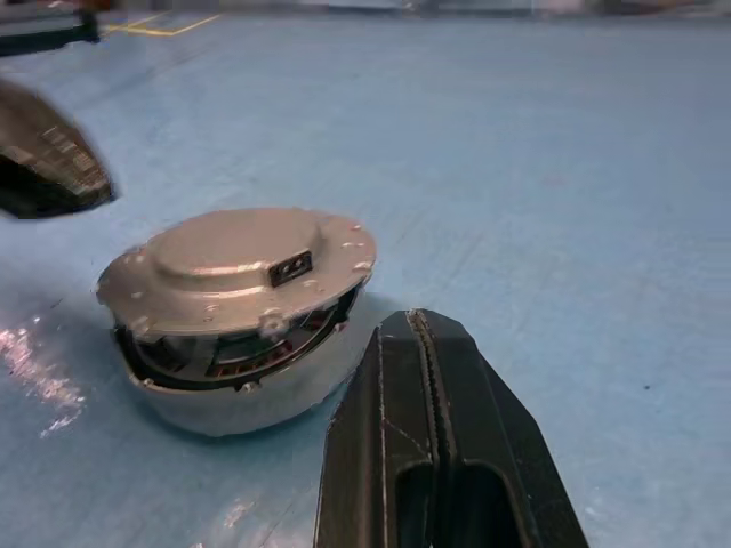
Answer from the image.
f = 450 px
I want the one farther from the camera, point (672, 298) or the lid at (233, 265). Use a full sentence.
Depth comparison of point (672, 298) and the lid at (233, 265): the farther is point (672, 298).

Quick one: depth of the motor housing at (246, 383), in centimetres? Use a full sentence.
The distance from the camera to the motor housing at (246, 383) is 14.0 centimeters.

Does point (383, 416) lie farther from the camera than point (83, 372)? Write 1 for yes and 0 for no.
0

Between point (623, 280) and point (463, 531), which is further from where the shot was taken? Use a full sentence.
Between point (623, 280) and point (463, 531), the one that lies farther from the camera is point (623, 280).

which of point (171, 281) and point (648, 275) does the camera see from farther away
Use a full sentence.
Looking at point (171, 281) and point (648, 275), the one further back is point (648, 275).

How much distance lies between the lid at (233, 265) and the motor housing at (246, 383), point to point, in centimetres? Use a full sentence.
The lid at (233, 265) and the motor housing at (246, 383) are 3.7 centimeters apart.

